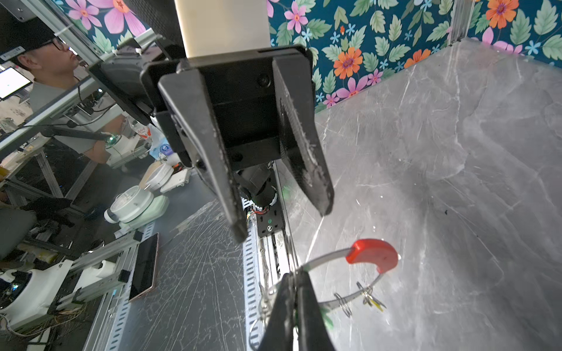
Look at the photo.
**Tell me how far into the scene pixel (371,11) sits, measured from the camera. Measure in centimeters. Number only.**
59.9

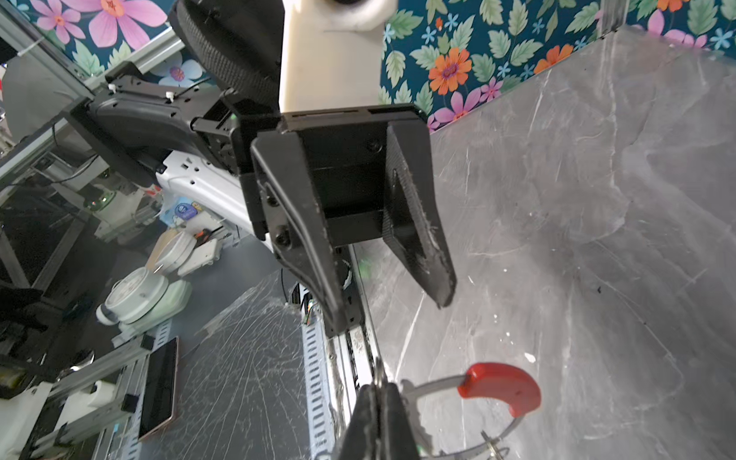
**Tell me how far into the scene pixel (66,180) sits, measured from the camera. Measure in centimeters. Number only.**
68.3

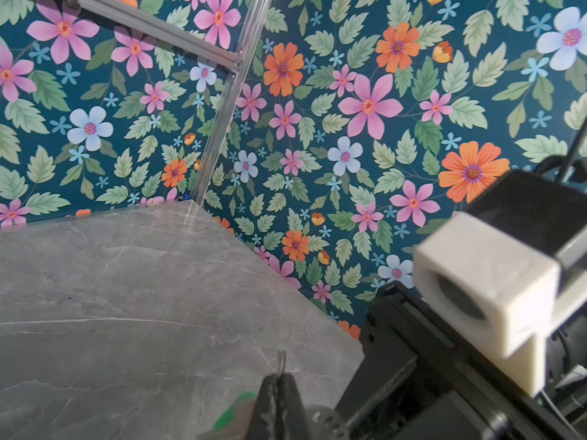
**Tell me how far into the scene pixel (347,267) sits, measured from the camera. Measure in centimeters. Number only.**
76.7

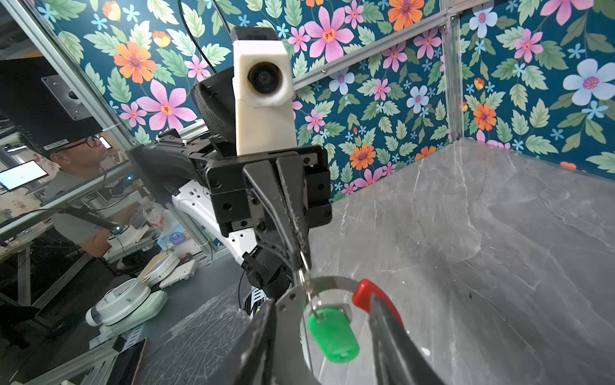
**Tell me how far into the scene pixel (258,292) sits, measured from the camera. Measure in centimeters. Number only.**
56.1

